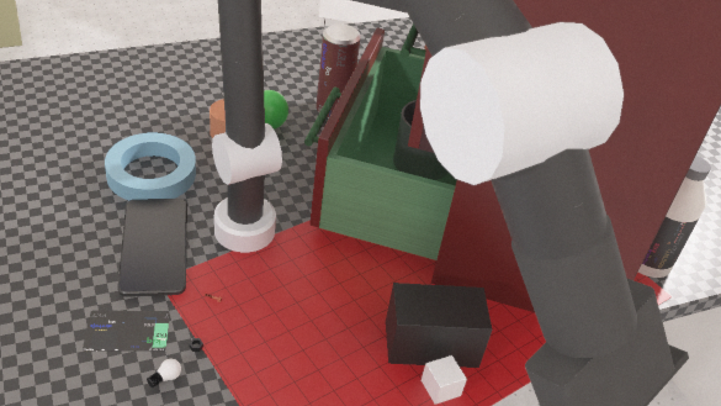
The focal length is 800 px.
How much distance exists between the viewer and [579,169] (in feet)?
1.120

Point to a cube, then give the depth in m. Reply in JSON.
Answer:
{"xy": [443, 379], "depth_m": 0.823}

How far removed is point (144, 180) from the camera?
1003 millimetres

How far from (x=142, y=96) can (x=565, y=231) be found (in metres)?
0.935

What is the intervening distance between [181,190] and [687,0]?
2.067ft

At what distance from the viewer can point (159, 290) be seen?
89.4cm

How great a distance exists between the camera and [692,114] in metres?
0.736

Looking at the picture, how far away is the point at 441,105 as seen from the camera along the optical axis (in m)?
0.336

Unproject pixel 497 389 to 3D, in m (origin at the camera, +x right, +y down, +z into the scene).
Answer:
(0.144, 0.197, 0.861)

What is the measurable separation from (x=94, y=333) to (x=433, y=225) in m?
0.395

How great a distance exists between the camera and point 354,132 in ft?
3.311

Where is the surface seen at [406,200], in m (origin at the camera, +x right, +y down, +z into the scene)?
(0.052, -0.003, 0.923)

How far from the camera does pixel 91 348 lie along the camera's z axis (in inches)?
32.95

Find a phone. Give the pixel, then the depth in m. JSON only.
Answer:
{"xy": [153, 248], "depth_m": 0.939}

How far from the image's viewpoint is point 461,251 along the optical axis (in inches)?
36.06

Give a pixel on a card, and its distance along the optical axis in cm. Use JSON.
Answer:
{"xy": [127, 331], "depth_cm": 85.9}

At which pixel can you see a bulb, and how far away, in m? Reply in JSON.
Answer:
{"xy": [165, 373], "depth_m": 0.807}

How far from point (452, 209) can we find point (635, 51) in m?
0.260
